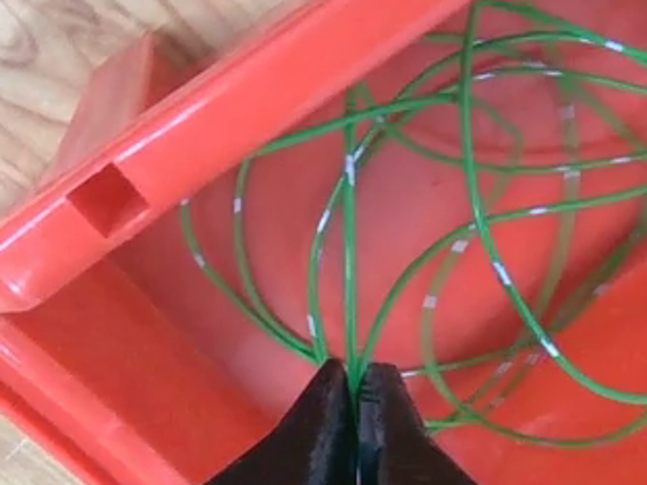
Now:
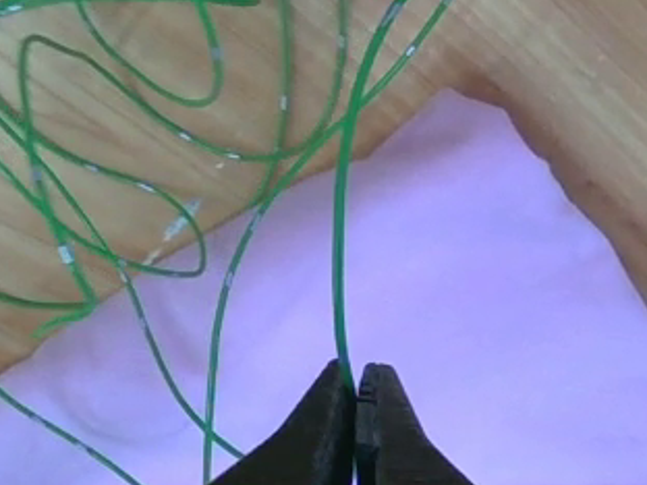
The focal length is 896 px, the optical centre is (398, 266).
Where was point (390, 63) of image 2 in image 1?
out of view
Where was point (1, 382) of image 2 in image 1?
out of view
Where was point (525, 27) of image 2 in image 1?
out of view
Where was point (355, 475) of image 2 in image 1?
on the gripper
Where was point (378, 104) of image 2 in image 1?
out of view
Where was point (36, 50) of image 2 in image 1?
out of view
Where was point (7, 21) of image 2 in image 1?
out of view
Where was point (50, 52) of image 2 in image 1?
out of view
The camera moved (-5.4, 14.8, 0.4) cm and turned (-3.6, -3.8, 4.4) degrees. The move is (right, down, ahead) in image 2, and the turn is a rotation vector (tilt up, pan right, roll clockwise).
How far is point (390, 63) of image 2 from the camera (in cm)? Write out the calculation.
Same point in image 1: out of view, so can't triangulate
Estimated depth ≈ 23.6 cm
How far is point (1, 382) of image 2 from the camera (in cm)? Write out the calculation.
Same point in image 1: out of view, so can't triangulate
Estimated depth ≈ 23.4 cm
